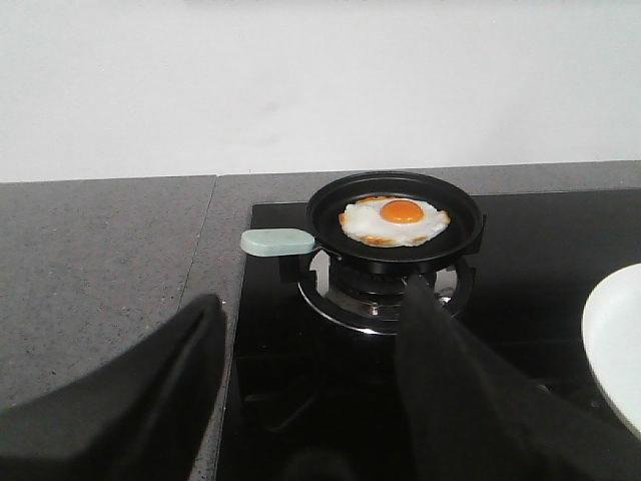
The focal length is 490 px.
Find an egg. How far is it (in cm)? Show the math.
Position in the image: (377, 220)
Edge pixels: (340, 221), (449, 221)
Size in the image = 449 - 340 = 109 px
True size ≈ 10.5 cm
Distance = focal length · true size / size in the image = 490 · 10.5 / 109 = 47.2 cm
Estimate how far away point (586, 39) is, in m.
0.674
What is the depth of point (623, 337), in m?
0.361
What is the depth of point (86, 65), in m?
0.654
